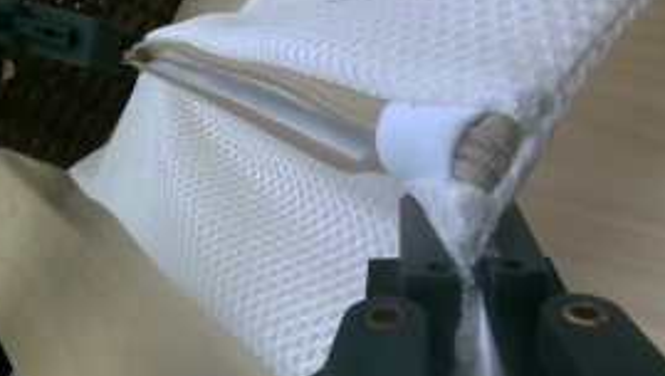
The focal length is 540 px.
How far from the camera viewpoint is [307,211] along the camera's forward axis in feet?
0.629

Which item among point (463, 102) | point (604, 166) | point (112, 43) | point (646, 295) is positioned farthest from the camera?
point (112, 43)

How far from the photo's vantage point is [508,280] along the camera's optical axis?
3.08 inches

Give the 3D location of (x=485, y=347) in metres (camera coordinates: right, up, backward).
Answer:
(0.025, -0.026, -0.083)

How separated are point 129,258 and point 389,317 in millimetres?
294

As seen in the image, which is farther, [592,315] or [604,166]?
[604,166]

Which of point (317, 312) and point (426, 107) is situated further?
point (317, 312)

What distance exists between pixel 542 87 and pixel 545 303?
0.057m

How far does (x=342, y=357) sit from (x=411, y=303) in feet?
0.047

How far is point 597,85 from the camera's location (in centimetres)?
17.5

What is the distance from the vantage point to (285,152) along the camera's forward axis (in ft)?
0.698

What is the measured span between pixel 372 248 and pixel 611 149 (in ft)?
0.275

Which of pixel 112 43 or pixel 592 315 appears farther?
pixel 112 43

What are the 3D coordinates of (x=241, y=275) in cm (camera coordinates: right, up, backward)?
(-3.2, -3.2, -19.8)

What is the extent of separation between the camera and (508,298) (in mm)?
78

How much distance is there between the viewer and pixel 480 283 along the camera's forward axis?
8.8 centimetres

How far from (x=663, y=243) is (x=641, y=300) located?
0.059 ft

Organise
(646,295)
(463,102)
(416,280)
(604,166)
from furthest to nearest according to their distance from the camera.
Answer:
(604,166) → (646,295) → (463,102) → (416,280)

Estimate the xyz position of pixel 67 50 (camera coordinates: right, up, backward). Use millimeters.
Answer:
(-121, 63, -267)

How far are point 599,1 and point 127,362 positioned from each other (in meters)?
0.283

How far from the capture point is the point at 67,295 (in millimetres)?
373

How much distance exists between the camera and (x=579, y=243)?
0.160m

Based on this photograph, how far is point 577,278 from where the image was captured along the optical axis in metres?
0.157
